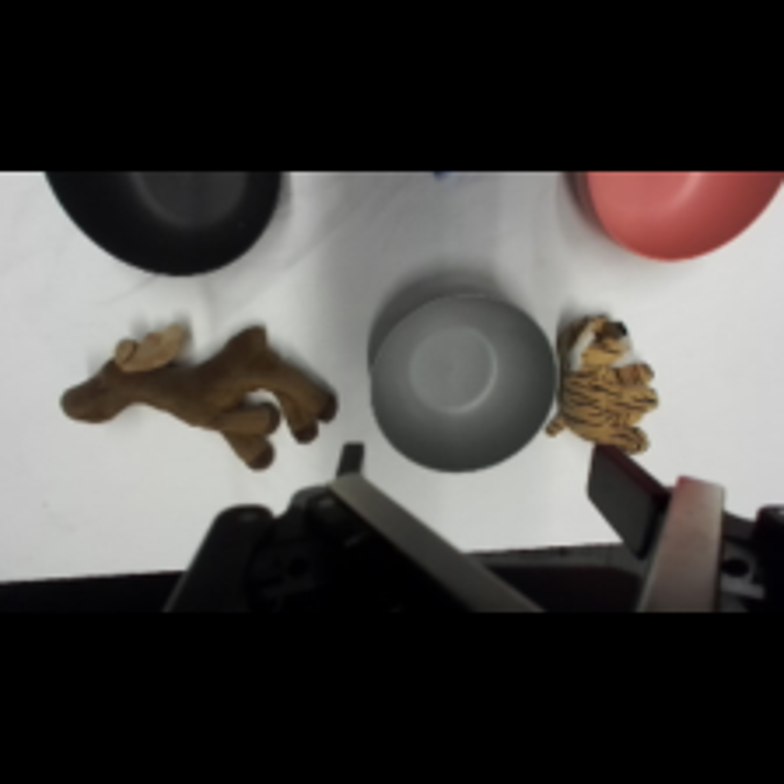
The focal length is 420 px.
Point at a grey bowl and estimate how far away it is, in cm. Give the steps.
Pixel: (463, 383)
Endpoints: (372, 385), (554, 385)
Apparent size = 554 − 372 = 182 px
Physical size ≈ 17.3 cm
Depth = focal length × physical size / apparent size = 420 × 17.3 / 182 = 39.9 cm
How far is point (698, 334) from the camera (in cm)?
44.8
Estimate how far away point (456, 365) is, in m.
0.436
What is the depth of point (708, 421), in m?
0.485
